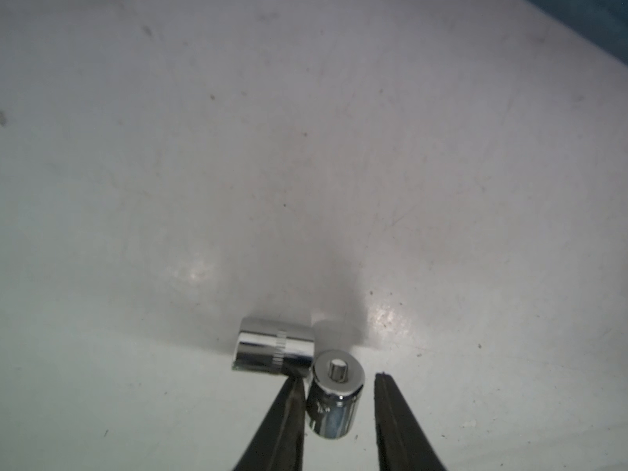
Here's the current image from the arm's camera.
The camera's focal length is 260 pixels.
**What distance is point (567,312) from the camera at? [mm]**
I'd say 108 millimeters.

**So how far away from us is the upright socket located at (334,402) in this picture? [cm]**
That's 8.0 centimeters.

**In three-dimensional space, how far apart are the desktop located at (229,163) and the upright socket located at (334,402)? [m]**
They're about 0.073 meters apart.

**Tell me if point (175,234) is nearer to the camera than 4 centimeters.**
No

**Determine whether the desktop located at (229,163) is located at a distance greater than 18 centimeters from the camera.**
No

